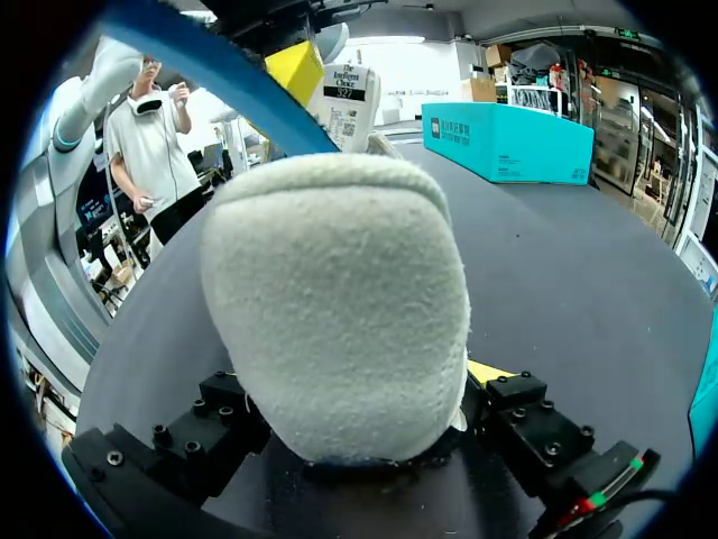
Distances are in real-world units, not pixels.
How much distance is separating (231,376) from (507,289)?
185mm

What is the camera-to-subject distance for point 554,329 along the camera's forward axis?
5.00 inches

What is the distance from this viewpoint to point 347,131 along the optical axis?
0.142 metres

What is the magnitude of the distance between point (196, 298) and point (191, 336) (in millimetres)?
58

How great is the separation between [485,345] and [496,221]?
17.1 cm

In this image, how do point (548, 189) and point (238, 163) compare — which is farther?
point (238, 163)

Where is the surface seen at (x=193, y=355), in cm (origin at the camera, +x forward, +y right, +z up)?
(14.6, -15.1, -6.6)

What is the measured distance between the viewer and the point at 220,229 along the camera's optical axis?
0.043 meters

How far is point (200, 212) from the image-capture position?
0.484 meters

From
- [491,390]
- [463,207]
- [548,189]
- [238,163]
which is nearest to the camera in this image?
[491,390]

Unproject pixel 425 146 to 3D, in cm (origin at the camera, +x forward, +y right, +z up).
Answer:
(60.0, 14.9, 37.8)

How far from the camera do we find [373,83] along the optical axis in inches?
4.29

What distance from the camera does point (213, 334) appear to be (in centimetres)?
16.3

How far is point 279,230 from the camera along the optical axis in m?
0.042

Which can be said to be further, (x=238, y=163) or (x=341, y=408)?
(x=238, y=163)

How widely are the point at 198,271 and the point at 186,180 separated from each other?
41.06 inches

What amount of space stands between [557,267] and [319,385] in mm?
224

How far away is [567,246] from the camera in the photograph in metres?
0.194

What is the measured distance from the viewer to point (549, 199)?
0.287 metres

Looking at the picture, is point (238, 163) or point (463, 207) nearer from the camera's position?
point (463, 207)

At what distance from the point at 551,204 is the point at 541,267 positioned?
180 millimetres

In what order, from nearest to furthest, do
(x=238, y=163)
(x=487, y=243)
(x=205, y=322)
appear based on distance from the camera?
1. (x=205, y=322)
2. (x=487, y=243)
3. (x=238, y=163)

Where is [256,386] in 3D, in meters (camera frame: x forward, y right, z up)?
(0.050, -0.030, -0.028)
